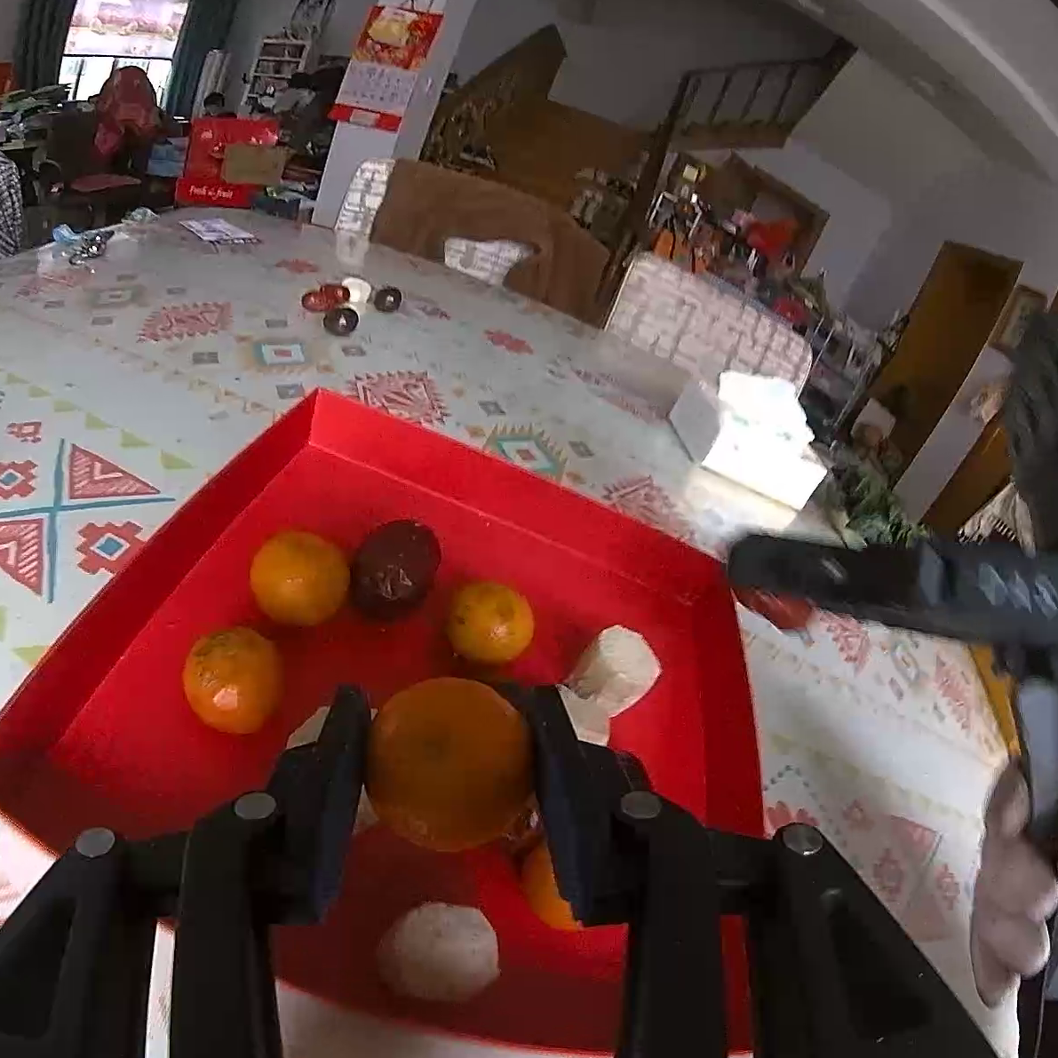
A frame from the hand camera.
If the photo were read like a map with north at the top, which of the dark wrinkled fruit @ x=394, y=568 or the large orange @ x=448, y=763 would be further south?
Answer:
The large orange.
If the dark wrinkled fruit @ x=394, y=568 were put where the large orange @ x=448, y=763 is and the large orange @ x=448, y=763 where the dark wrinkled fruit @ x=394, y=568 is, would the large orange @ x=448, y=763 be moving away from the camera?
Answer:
Yes.
